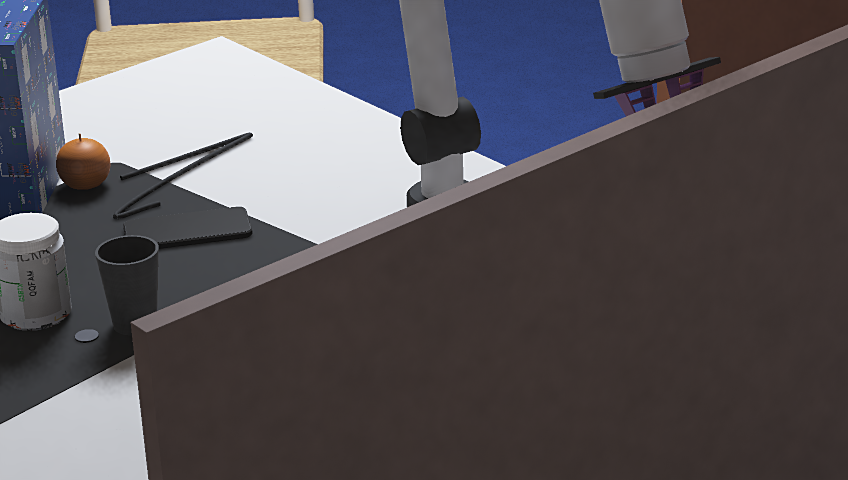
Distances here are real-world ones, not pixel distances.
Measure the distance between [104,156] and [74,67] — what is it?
2599 millimetres

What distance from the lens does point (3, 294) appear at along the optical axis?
2.276 m

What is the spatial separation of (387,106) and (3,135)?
2422mm

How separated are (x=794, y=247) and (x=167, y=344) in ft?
2.270

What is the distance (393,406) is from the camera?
5.560 ft

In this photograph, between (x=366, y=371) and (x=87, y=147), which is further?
(x=87, y=147)

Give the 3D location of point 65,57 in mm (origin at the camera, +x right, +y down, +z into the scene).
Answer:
(-851, -433, 5169)

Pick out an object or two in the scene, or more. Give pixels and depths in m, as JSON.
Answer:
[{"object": "cup", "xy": [129, 278], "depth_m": 2.237}]

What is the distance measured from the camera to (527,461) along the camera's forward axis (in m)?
1.827

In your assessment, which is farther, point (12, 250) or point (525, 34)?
point (525, 34)

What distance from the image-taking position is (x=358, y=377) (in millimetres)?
1658

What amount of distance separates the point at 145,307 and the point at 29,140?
1.068 feet

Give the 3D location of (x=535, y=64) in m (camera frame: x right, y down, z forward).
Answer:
(0.258, -0.405, 5.030)

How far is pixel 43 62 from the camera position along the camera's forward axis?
254.0 cm

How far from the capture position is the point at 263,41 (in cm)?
400.2

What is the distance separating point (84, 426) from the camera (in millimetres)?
2125

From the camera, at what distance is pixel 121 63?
12.906ft

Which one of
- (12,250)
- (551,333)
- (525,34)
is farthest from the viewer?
(525,34)
